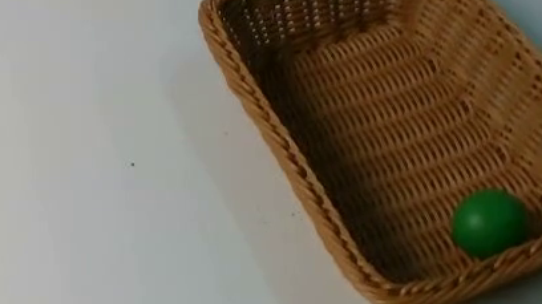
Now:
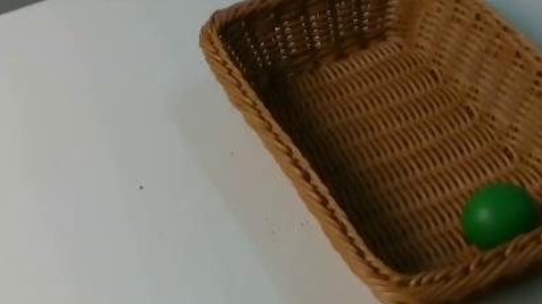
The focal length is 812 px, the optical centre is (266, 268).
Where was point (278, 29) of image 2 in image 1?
[278, 7]
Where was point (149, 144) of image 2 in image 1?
[141, 118]
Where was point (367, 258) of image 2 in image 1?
[359, 263]
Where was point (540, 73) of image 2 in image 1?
[538, 77]
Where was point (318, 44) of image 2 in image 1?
[317, 24]
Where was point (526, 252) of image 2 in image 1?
[515, 266]
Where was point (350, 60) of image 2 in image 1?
[348, 43]
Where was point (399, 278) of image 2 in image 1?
[389, 286]
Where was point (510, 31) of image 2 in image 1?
[512, 30]
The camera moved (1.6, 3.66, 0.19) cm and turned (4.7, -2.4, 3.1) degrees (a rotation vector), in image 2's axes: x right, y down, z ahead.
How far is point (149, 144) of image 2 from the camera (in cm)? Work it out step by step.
In image 1: (141, 118)
Lens distortion: small
With the camera's turn undone = (141, 118) rotated by (-4.7, 2.4, -3.1) degrees = (171, 193)
Parallax in y = 193 - 144 = 49 px
Pixels from centre = 193 - 268 = -75 px
Depth = (focal length * move down - pixels from centre * move ahead) / parallax = (812 * 3.66 - (-75) * 0.19) / 49 = (2971.92 - (-14.25)) / 49 = 2986.17 / 49 = 60.9 cm
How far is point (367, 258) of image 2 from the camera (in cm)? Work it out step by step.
In image 1: (359, 263)
Lens distortion: small
With the camera's turn undone = (359, 263) rotated by (-4.7, 2.4, -3.1) degrees = (395, 324)
Parallax in y = 324 - 258 = 66 px
Pixels from centre = 324 - 268 = 56 px
Depth = (focal length * move down - pixels from centre * move ahead) / parallax = (812 * 3.66 - 56 * 0.19) / 66 = (2971.92 - 10.64) / 66 = 2961.28 / 66 = 44.9 cm
